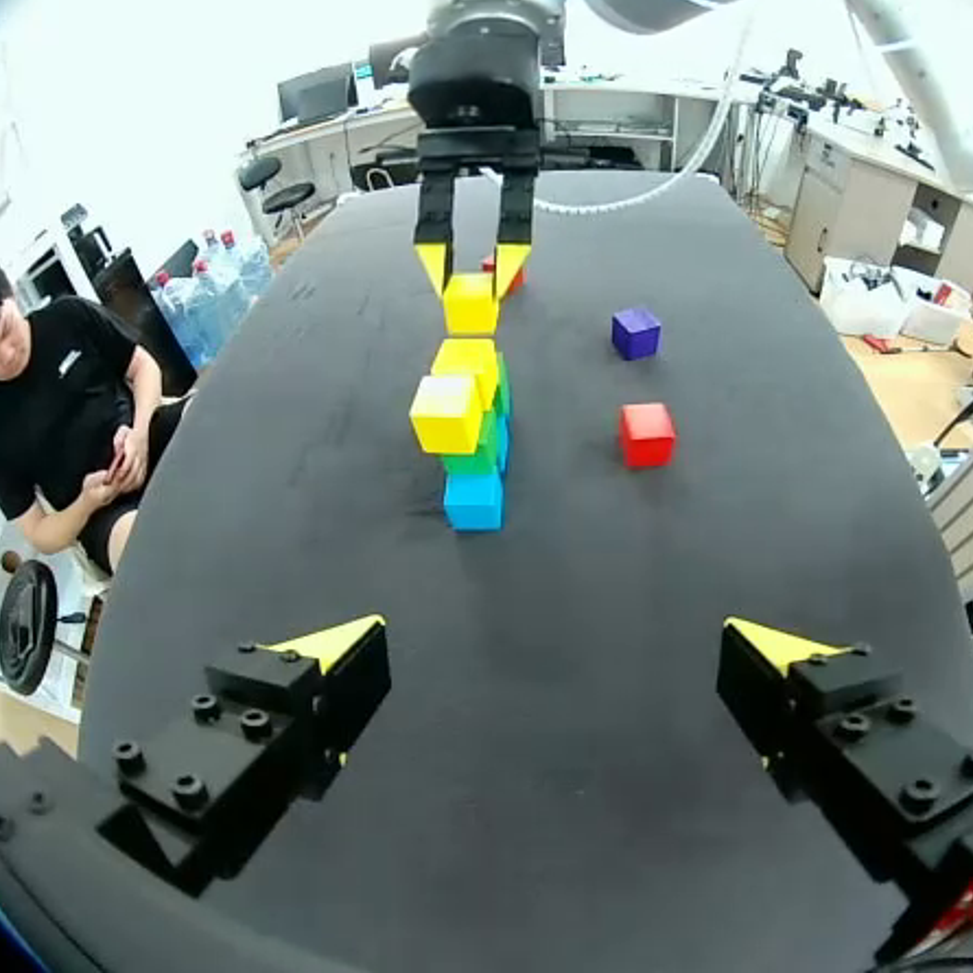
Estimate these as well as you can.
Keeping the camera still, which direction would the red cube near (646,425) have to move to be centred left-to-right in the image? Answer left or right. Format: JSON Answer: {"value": "left"}
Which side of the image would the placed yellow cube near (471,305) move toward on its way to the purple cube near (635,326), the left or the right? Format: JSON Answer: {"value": "right"}
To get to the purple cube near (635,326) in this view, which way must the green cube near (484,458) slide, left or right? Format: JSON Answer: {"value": "right"}
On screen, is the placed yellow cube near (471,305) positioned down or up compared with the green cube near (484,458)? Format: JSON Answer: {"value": "up"}
